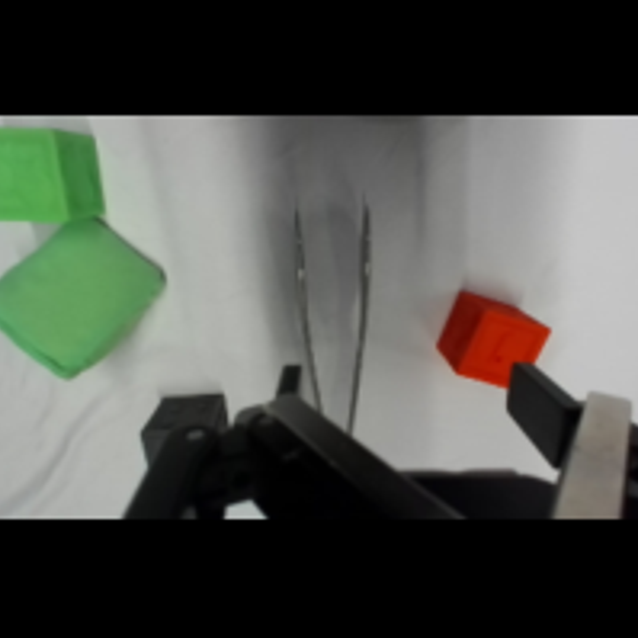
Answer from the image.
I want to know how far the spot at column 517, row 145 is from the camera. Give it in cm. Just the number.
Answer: 28.9
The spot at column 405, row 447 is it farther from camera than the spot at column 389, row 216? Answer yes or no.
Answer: Yes
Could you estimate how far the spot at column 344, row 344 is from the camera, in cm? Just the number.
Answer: 33.4
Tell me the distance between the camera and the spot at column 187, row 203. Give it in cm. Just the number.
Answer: 29.6
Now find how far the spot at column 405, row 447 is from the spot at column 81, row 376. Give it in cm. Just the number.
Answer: 29.7
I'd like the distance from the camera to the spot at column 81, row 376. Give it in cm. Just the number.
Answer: 33.8
